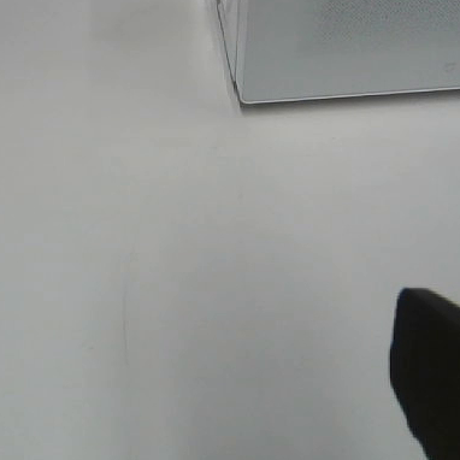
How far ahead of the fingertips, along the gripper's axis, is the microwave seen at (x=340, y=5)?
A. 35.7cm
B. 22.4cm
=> A. 35.7cm
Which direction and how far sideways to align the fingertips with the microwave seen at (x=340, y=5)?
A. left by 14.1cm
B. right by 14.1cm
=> B. right by 14.1cm
